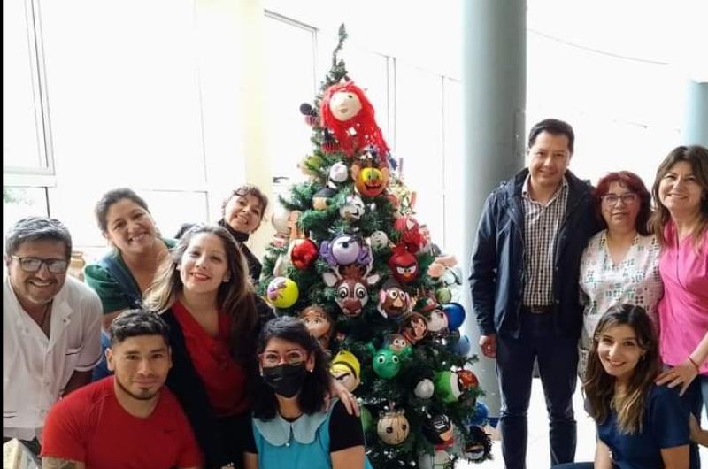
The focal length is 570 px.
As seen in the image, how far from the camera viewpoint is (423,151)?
22.2 ft

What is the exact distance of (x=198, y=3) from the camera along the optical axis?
3.80 metres

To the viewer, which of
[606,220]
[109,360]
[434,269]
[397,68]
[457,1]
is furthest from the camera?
[397,68]

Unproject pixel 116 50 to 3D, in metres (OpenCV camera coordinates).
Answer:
(-1.44, -1.11, 3.46)

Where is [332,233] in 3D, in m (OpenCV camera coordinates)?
(-0.09, -0.01, 2.25)

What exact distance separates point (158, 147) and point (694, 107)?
5.79 m

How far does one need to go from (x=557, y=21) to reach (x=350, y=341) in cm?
452

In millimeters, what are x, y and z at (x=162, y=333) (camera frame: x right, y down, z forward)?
(-570, 293, 1696)

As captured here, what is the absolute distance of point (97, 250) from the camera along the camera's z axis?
3.15 m

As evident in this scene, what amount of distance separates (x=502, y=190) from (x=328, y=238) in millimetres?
727

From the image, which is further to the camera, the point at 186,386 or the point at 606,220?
the point at 606,220

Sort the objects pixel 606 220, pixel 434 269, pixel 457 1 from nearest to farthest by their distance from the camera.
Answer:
1. pixel 606 220
2. pixel 434 269
3. pixel 457 1

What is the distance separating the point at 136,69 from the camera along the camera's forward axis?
3605mm

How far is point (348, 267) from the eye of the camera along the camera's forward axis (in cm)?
221

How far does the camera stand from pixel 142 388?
1.64 metres

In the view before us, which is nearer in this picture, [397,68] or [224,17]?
[224,17]

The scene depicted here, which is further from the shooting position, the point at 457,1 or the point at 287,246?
the point at 457,1

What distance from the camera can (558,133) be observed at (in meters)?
2.11

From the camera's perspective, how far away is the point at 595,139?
7.84 meters

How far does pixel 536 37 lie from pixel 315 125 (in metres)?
4.48

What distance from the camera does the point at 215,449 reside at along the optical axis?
5.65 feet

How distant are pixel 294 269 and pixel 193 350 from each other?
0.61m

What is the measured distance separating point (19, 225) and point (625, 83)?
7388mm
